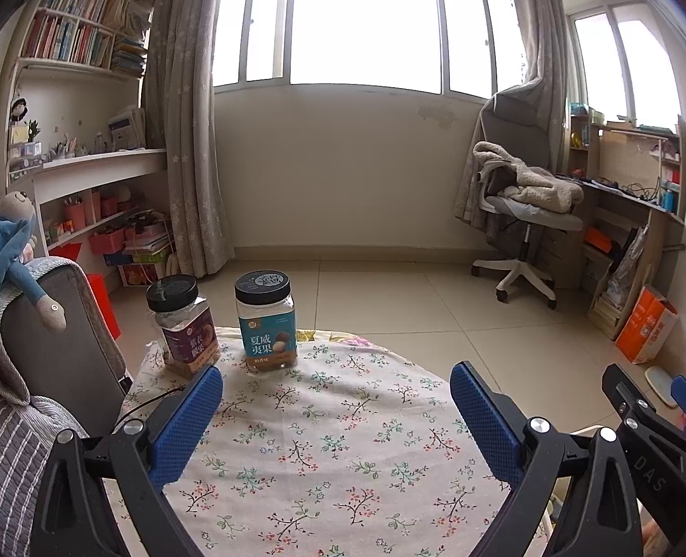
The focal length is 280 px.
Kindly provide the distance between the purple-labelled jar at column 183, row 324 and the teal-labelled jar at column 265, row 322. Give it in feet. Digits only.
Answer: 0.4
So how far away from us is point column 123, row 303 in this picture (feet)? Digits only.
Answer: 3.9
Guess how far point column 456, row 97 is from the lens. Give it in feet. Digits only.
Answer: 4.4
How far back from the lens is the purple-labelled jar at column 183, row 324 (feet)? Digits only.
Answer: 1.3
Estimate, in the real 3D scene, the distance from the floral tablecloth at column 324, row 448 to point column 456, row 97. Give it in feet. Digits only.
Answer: 5.9
